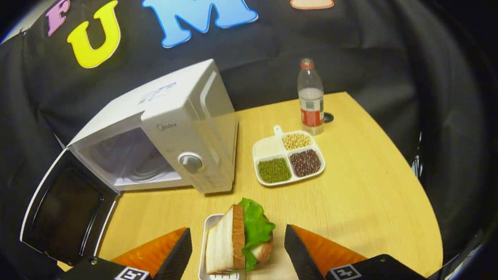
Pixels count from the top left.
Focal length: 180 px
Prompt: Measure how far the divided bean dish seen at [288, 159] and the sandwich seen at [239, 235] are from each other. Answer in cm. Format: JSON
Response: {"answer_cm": 23.6}

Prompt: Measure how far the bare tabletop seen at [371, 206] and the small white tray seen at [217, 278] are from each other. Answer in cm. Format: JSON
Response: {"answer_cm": 30.9}

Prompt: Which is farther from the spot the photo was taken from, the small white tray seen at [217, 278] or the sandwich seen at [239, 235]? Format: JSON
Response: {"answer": "small white tray"}

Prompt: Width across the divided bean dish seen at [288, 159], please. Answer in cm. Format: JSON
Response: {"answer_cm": 15.7}

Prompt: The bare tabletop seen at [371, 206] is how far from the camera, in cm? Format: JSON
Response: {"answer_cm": 25.5}

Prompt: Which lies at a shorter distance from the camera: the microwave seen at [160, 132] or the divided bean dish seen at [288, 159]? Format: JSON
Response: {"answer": "microwave"}

